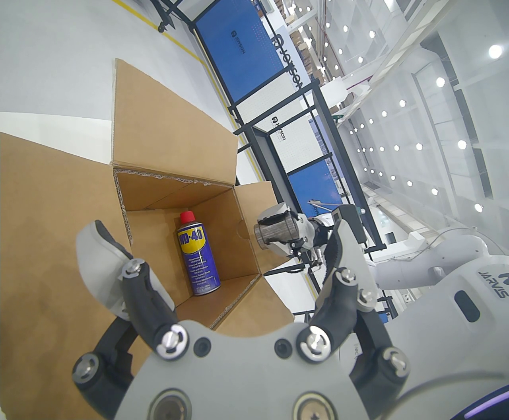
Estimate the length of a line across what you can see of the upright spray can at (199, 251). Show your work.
Physical size ≈ 6.6 cm
Opposite edges: (183, 256), (211, 248)
Size in the image = √((211 - 183)² + (256 - 248)²) = 29 px
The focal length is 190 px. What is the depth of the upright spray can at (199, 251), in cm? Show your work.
Depth = focal length × physical size / size in the image = 190 × 6.6 / 29 = 43.2 cm
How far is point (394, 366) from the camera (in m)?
0.058
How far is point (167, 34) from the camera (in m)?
2.136
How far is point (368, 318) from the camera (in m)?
0.075
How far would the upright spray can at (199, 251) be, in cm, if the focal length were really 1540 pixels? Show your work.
Depth = focal length × physical size / size in the image = 1540 × 6.6 / 29 = 350.5 cm
